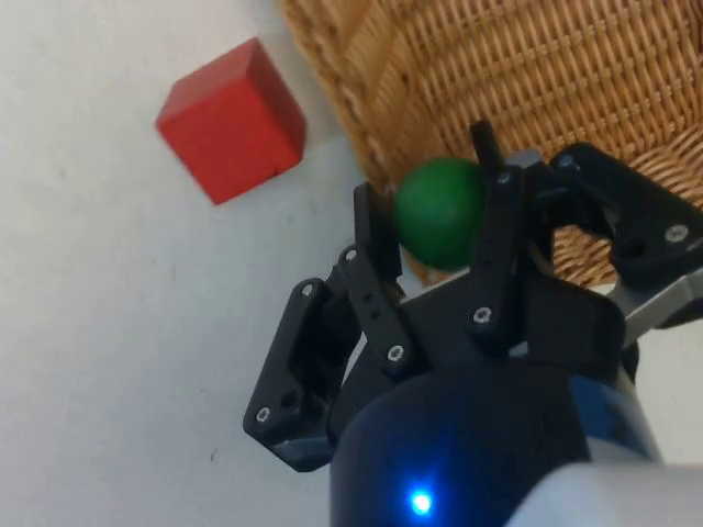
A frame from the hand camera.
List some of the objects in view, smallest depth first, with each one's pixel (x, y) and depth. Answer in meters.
1. red cube: [233, 122]; 0.295 m
2. wicker basket: [406, 80]; 0.321 m

